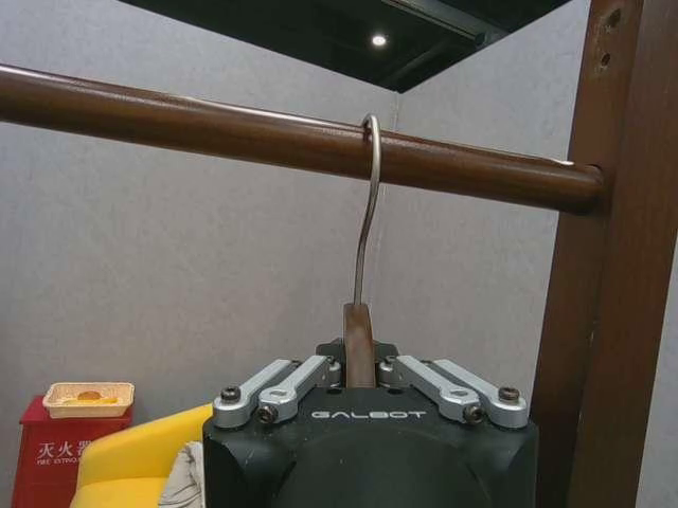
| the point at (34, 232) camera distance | 1.16 metres |
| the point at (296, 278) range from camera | 1.41 metres |
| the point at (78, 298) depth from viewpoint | 1.21 metres |
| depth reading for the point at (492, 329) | 1.07 metres |
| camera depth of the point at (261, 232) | 1.37 metres |
